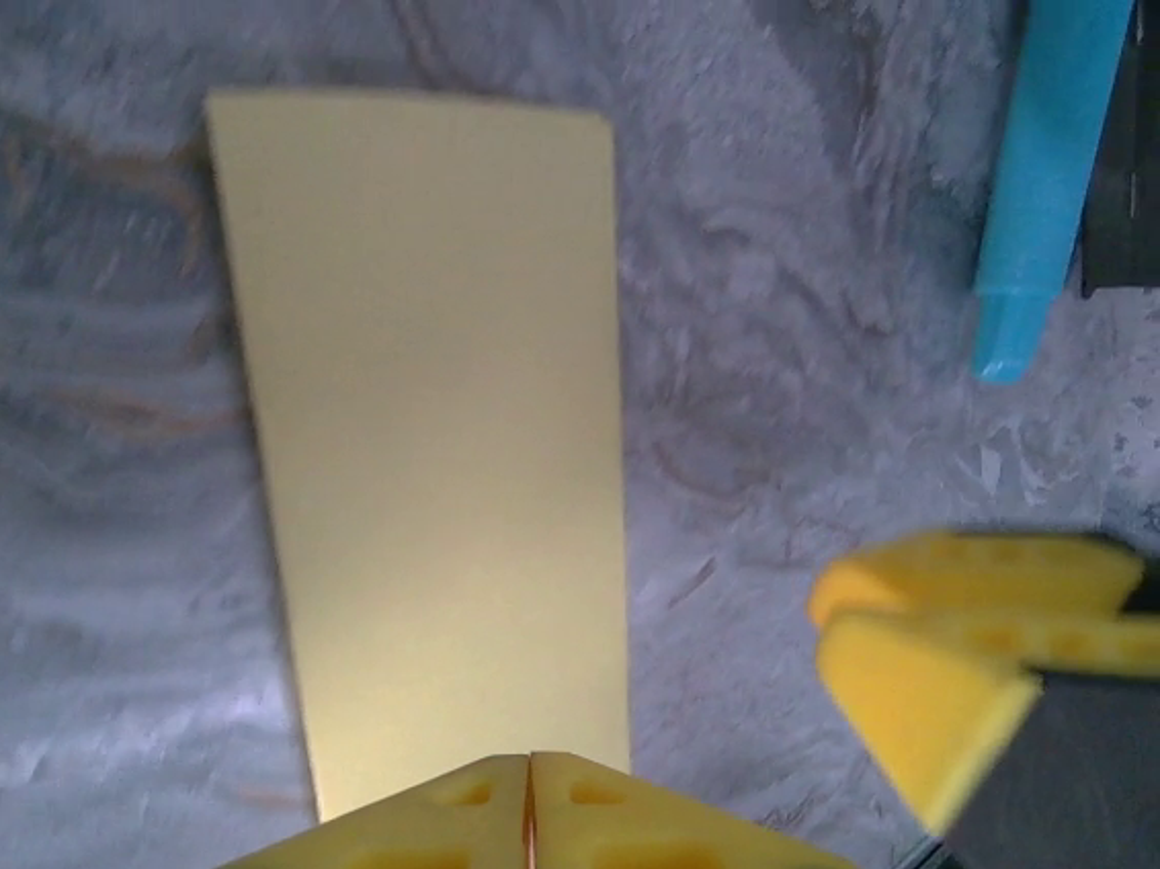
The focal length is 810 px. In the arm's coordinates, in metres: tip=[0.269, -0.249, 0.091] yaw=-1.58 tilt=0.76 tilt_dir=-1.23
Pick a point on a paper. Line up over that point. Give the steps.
Paper: at (433, 410)
Where the gripper would land: (247, 616)
Gap right in the picture ≈ 0.043 m
Gap up in the picture ≈ 0.035 m
Picture right, in the arm's axes = (cos(yaw), sin(yaw)) = (cos(-1.58), sin(-1.58)) = (-0.009, -1.000)
Picture up, in the arm's axes = (-sin(yaw), cos(yaw)) = (1.000, -0.009)
Move = gap right · picture right + gap up · picture up = 0.043 · (-0.009, -1.000) + 0.035 · (1.000, -0.009) = (0.035, -0.043) m
Goal = tip + move = (0.269, -0.249) + (0.035, -0.043) = (0.304, -0.292) m
Distance to move = √(0.035² + (-0.043)²) = 0.055 m
Lined up to begin with (within 0.02 m)? 0.055 ≥ 0.02, so no
